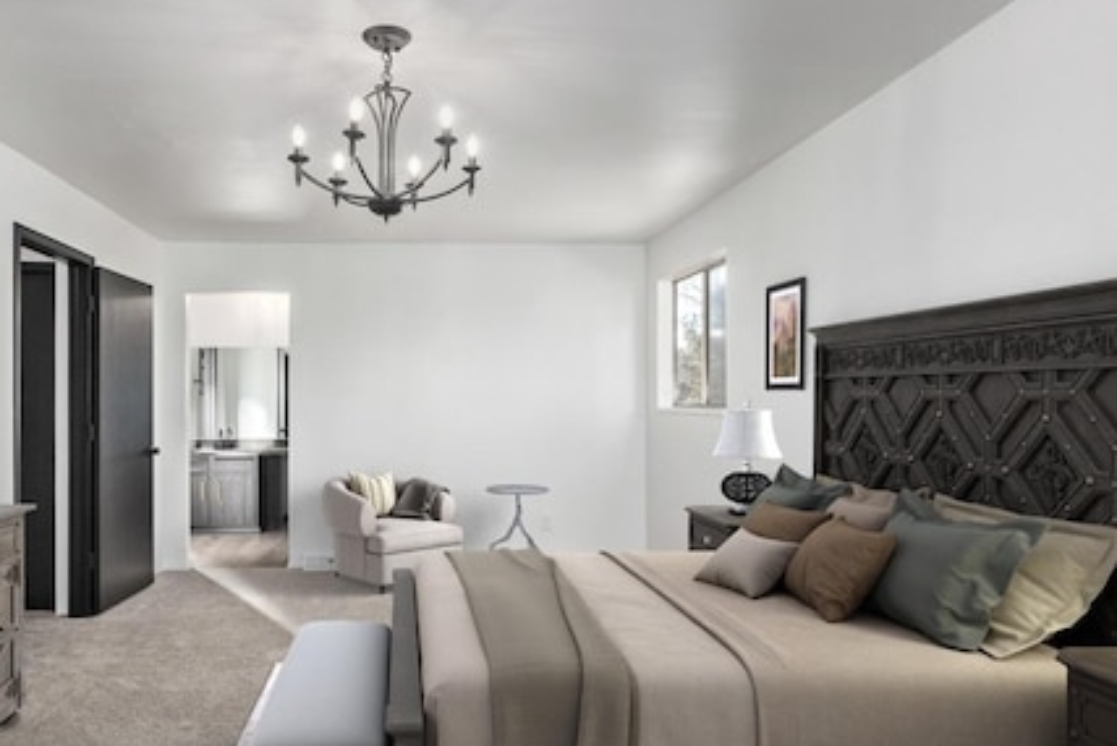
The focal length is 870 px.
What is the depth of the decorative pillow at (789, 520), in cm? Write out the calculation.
Edges: (743, 516), (817, 527)
Real size ≈ 29.5 cm
Size in pixels = √((817 - 743)² + (527 - 516)²) = 75 px
Distance = focal length · real size / size in pixels = 870 · 29.5 / 75 = 342.2 cm
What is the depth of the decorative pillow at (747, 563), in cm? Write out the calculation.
Edges: (708, 556), (781, 582)
Real size ≈ 28.6 cm
Size in pixels = √((781 - 708)² + (582 - 556)²) = 77 px
Distance = focal length · real size / size in pixels = 870 · 28.6 / 77 = 323.1 cm
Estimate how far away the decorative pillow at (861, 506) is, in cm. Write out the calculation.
Edges: (831, 504), (891, 516)
Real size ≈ 22.8 cm
Size in pixels = √((891 - 831)² + (516 - 504)²) = 61 px
Distance = focal length · real size / size in pixels = 870 · 22.8 / 61 = 325.2 cm
